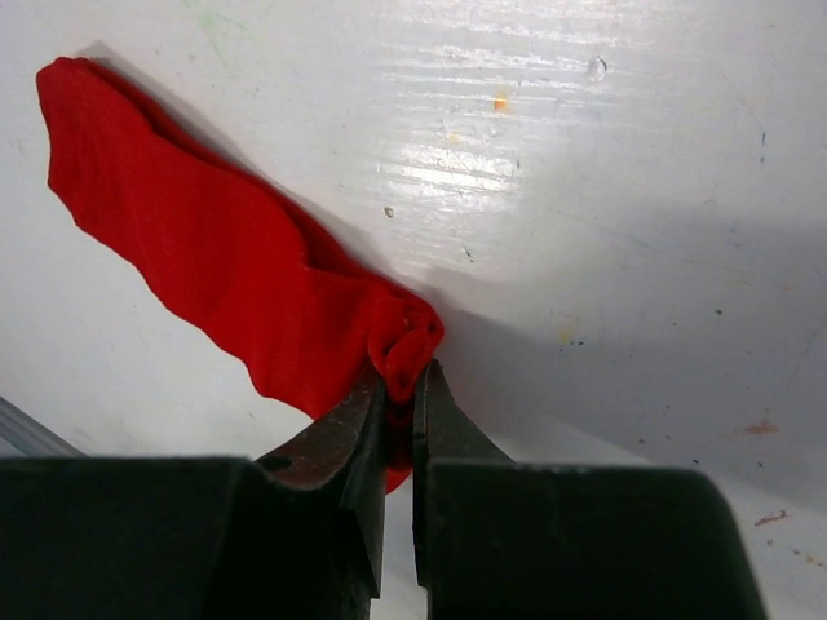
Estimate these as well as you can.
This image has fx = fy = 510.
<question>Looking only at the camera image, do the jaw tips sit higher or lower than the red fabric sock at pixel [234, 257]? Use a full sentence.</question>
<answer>The jaw tips are lower in the camera image.</answer>
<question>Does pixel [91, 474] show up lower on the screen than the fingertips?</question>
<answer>Yes.</answer>
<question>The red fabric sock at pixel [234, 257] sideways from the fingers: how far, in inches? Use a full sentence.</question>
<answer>Compared with the fingertips, the red fabric sock at pixel [234, 257] sits off to the side by 2.3 in left.</answer>
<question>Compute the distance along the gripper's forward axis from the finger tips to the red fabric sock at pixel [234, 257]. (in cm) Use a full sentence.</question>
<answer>The forward distance from the fingertips along the gripper's pointing direction to the red fabric sock at pixel [234, 257] is 4.0 cm.</answer>
